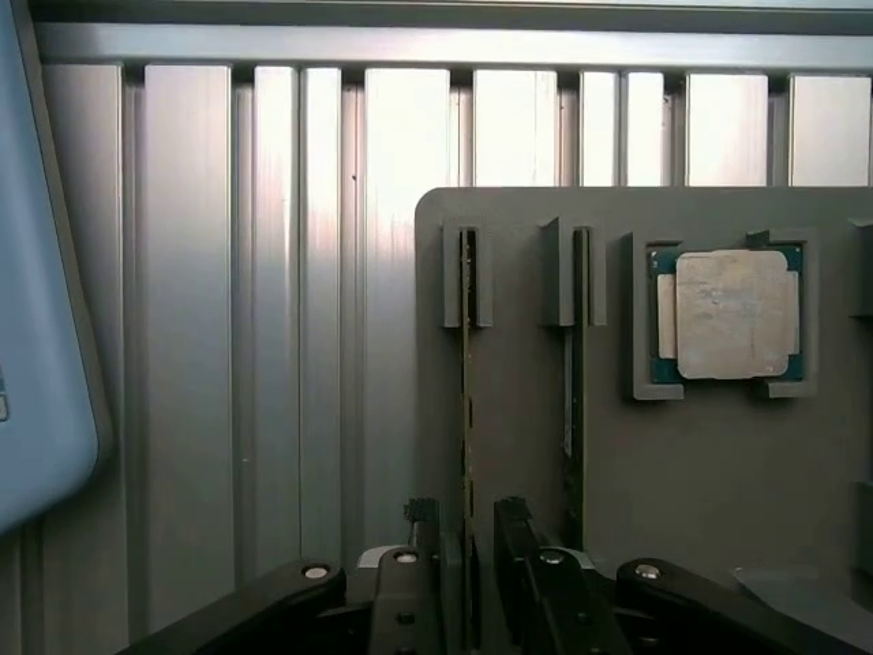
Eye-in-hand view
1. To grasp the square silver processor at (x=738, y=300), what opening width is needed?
Approximately 4.3 centimeters
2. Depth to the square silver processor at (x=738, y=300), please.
Approximately 18.0 centimeters
